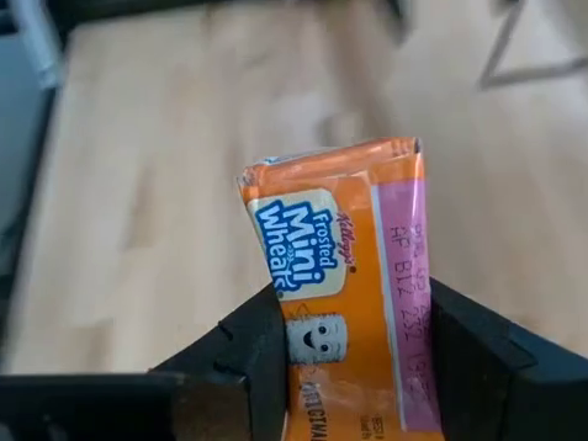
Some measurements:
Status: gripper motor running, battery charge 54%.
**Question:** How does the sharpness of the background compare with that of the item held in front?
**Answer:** The background is strongly blurred, while the held item is much sharper.

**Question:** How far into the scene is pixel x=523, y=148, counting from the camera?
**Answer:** ~401 millimetres

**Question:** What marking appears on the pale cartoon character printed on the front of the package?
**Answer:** It has a simple smiling face with eyes and a mouth.

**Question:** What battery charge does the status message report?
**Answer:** 54%

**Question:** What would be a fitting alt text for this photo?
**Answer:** A small orange Kellogg's Frosted Mini Wheats box held by a dark gripper above a blurred wooden surface.

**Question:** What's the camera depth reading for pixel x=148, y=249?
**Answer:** ~417 millimetres

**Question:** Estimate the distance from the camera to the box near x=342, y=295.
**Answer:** ~82 millimetres

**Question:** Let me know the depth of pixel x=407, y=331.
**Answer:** ~81 millimetres

